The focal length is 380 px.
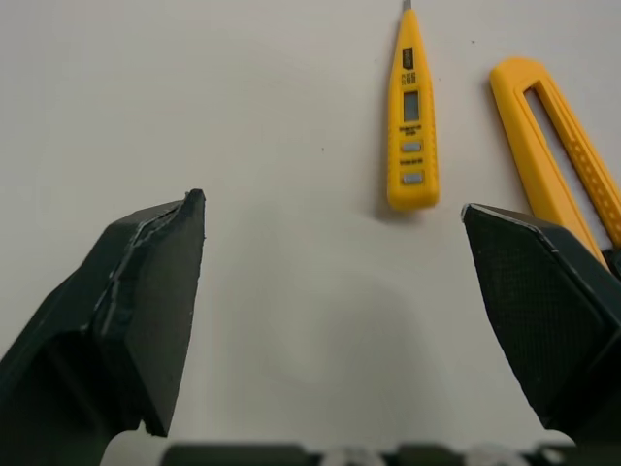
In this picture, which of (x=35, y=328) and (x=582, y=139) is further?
(x=582, y=139)

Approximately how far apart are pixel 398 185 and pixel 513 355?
0.070 m

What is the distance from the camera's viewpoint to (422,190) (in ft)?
0.417

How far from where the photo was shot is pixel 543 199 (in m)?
0.133

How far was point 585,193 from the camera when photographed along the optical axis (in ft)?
0.460

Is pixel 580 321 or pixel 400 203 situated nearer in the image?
pixel 580 321

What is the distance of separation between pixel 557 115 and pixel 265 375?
0.150 meters

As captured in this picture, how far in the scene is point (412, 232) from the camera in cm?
13.1

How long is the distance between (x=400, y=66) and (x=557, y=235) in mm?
119

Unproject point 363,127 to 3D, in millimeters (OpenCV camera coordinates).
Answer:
(21, -43, 156)

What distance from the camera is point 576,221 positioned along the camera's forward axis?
0.415ft

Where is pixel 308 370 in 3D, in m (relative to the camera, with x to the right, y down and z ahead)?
(-0.001, 0.039, 0.108)

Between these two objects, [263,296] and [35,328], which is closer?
[35,328]

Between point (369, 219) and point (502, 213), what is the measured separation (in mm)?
56

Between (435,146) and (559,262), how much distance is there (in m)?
0.083

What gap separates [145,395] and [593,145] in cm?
17.2

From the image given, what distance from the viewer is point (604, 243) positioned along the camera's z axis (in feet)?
0.425

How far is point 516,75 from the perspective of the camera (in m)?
0.159

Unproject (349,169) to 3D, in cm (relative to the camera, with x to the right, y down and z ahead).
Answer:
(1.5, -2.4, 14.6)

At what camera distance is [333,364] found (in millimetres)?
108

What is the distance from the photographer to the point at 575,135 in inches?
5.75
